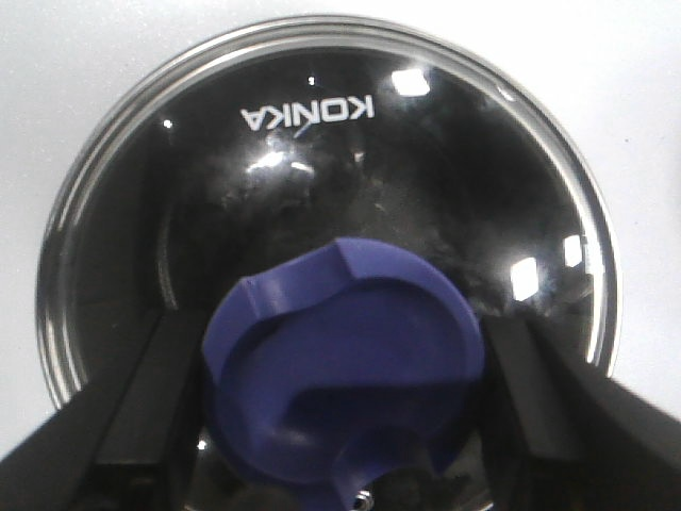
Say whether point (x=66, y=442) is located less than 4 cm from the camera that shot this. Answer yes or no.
no
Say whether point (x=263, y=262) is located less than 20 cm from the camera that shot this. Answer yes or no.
yes
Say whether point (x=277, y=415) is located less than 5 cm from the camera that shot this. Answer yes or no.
no
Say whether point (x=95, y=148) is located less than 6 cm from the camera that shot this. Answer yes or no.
no
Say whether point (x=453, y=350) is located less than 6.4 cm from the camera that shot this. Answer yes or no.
no
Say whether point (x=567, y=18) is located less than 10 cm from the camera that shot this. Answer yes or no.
no
